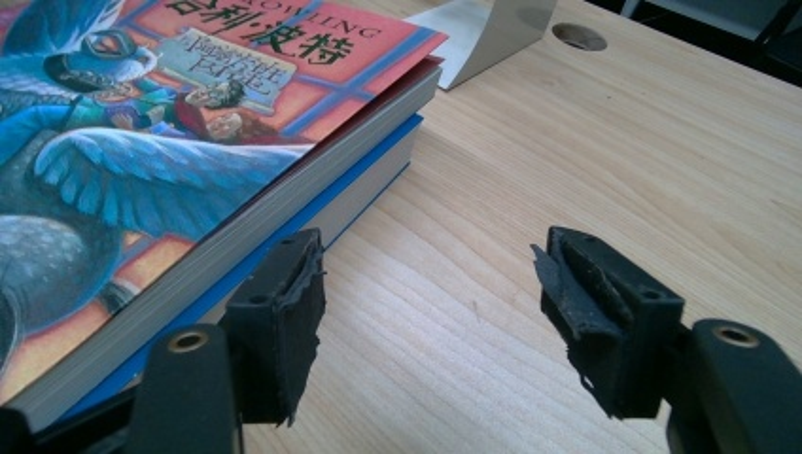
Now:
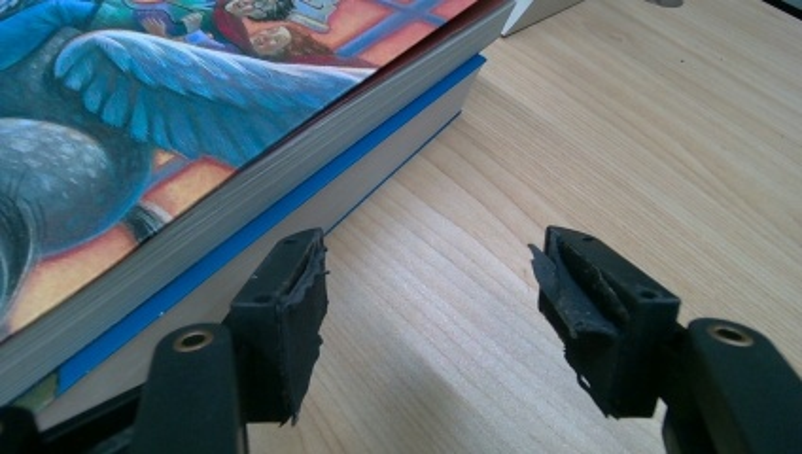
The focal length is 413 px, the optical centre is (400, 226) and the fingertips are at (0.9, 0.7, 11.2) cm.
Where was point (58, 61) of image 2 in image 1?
[38, 161]
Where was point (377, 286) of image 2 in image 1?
[338, 330]
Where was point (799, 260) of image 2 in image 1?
[723, 267]
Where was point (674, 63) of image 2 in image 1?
[602, 100]
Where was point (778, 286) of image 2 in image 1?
[706, 293]
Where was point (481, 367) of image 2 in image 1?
[437, 397]
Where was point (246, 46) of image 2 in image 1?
[203, 132]
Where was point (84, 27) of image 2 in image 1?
[60, 128]
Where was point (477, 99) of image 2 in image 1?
[424, 149]
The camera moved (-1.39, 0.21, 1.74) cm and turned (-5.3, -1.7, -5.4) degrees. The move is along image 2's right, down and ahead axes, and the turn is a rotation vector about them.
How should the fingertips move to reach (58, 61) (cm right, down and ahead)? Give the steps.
In image 1: (38, 161)
Lens distortion: small
Corrected for the turn = (38, 161) rotated by (5.3, 1.7, 5.4) degrees = (61, 90)
Parallax in y = 90 − 61 = 29 px
Pixels from centre = 90 − 226 = -136 px
Depth = (focal length × move down − pixels from centre × move ahead) / parallax = (413 × 0.21 − (-136) × 1.74) / 29 = (86.73 − (-236.64)) / 29 = 323.37 / 29 = 11.2 cm
Right of the camera = (x − centre x) × depth / focal length = (58 − 400) × 11.2 / 413 = -9.3 cm
Down from the camera = (y − centre y) × depth / focal length = (61 − 226) × 11.2 / 413 = -4.5 cm
From the fingertips = (right, down, depth) − fingertips = (-9.3, -4.5, 11.2) − (0.9, 0.7, 11.2) = (-10.2, -5.2, 0.0) cm
Would closing now pinch that exact spot? no
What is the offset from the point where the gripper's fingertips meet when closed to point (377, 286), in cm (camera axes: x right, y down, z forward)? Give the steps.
In image 1: (338, 330)
Lens distortion: small
Corrected for the turn = (338, 330) rotated by (5.3, 1.7, 5.4) degrees = (344, 284)
Parallax in x = 344 − 377 = -33 px
Pixels from centre = 344 − 400 = -56 px
Depth = (focal length × move right − pixels from centre × move ahead) / parallax = (413 × (-1.39) − (-56) × 1.74) / (-33) = (-574.07 − (-97.44)) / (-33) = -476.63 / (-33) = 14.4 cm
Right of the camera = (x − centre x) × depth / focal length = (377 − 400) × 14.4 / 413 = -0.8 cm
Down from the camera = (y − centre y) × depth / focal length = (286 − 226) × 14.4 / 413 = 2.1 cm
From the fingertips = (right, down, depth) − fingertips = (-0.8, 2.1, 14.4) − (0.9, 0.7, 11.2) = (-1.7, 1.4, 3.2) cm
Would closing now pinch that exact spot? no
